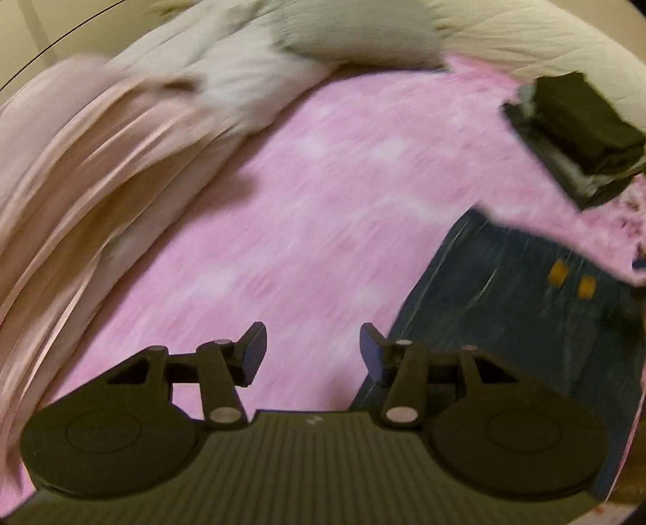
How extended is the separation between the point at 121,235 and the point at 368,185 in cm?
35.4

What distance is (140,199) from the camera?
32.8 centimetres

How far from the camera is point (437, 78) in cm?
57.2

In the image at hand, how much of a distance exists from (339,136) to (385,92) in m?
0.19

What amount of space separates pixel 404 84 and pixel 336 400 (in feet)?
2.03

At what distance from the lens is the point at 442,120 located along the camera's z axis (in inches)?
19.36

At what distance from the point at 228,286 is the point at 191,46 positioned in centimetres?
66.9

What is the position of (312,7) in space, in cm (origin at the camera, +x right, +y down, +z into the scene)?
(-2.1, -56.7, 48.8)

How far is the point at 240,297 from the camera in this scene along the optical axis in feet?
1.16

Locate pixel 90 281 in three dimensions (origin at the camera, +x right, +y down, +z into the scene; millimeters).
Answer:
(-318, 28, 319)

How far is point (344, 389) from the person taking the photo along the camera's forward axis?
297 mm

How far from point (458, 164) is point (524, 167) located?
0.15 m

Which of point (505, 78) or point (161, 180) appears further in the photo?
point (505, 78)

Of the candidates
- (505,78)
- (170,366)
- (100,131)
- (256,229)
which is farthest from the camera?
(505,78)

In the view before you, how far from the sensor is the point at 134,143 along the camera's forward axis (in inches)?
11.20

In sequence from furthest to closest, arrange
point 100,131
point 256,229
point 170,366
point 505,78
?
point 505,78, point 256,229, point 100,131, point 170,366

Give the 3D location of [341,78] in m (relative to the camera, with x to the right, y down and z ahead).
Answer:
(0.043, -0.405, 0.575)

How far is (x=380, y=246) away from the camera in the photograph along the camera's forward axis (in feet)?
1.22

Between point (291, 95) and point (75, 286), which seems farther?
point (291, 95)

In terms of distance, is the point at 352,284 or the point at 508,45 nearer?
the point at 352,284

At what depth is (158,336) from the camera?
33.1 cm

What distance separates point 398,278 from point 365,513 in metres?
0.33

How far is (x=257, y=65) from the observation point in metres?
0.48
